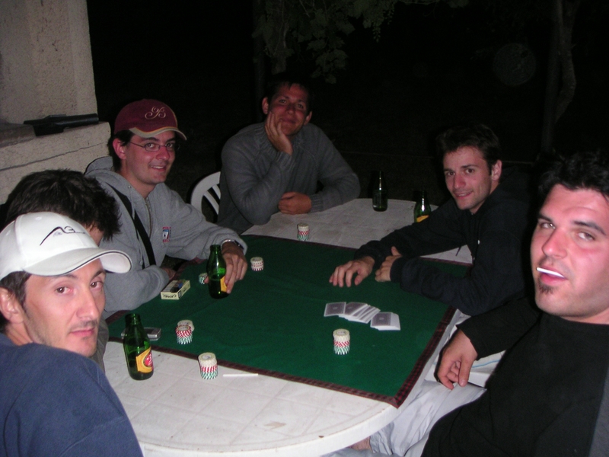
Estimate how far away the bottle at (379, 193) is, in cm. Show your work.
Endpoints: (380, 170), (379, 211)
Physical span ~ 16.5 cm
Apparent span = sqrt((380 - 379)**2 + (211 - 170)**2) = 41 px
Focal length ~ 670 px
Depth = focal length * physical span / apparent span = 670 * 16.5 / 41 = 269.6 cm
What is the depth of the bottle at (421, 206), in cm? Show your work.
Endpoints: (421, 190), (421, 221)
Physical span ~ 11.2 cm
Apparent span = 221 - 190 = 31 px
Depth = focal length * physical span / apparent span = 670 * 11.2 / 31 = 242.1 cm
